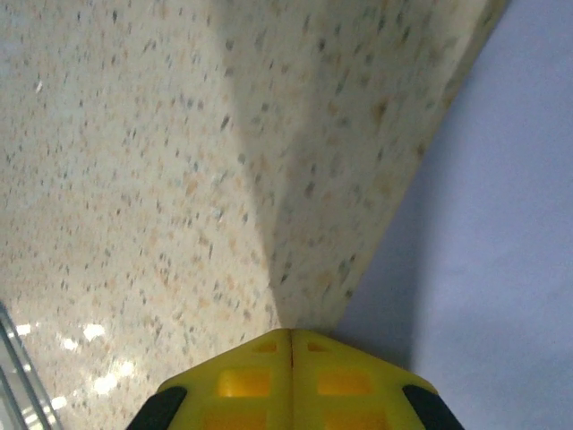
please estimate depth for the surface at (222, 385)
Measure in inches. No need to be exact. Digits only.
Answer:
3
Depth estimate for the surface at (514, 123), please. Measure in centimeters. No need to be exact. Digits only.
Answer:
6
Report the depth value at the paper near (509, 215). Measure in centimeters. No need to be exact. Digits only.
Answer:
7
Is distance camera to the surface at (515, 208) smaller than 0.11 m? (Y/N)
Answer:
Y
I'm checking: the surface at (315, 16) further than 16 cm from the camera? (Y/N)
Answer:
N
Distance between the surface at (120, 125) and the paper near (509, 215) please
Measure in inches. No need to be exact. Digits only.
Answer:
5
